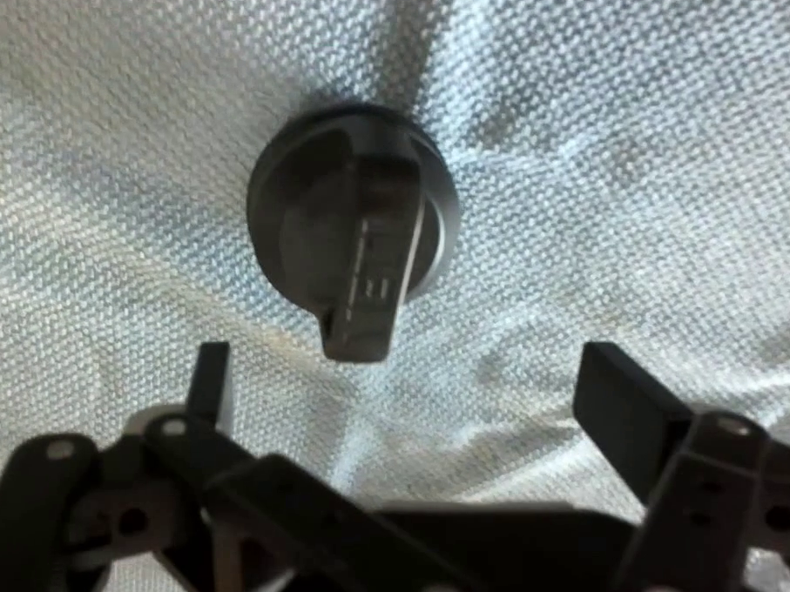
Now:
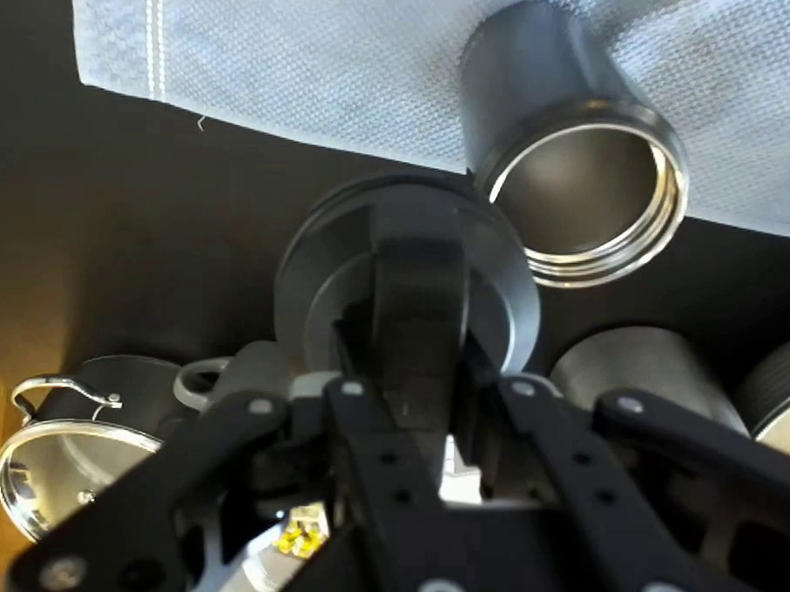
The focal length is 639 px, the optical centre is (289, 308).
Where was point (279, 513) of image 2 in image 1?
on the gripper
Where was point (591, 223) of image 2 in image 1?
out of view
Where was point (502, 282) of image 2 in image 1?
moved
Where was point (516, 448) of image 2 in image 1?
on the gripper
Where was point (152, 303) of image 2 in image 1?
out of view
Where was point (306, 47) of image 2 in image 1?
hidden
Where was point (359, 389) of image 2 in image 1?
on the gripper
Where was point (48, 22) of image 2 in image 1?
out of view
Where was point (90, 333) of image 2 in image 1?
out of view
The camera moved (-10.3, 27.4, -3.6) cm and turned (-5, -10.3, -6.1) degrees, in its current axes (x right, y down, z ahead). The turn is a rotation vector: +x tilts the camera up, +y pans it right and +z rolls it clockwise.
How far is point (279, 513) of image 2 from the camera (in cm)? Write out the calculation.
Match in image 1: it moves with the camera, so can't triangulate
Estimated depth ≈ 12.3 cm
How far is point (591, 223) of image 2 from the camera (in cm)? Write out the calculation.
Match in image 1: out of view, so can't triangulate
Estimated depth ≈ 28.4 cm
